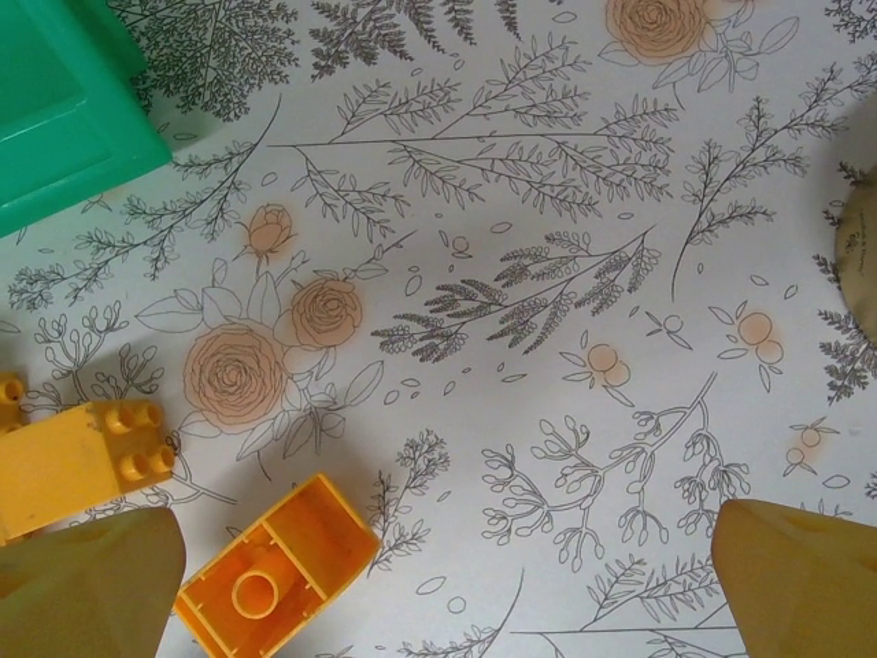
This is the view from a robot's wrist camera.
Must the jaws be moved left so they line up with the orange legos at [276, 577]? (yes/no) yes
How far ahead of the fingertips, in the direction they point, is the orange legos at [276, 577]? The orange legos at [276, 577] is 0.042 m ahead.
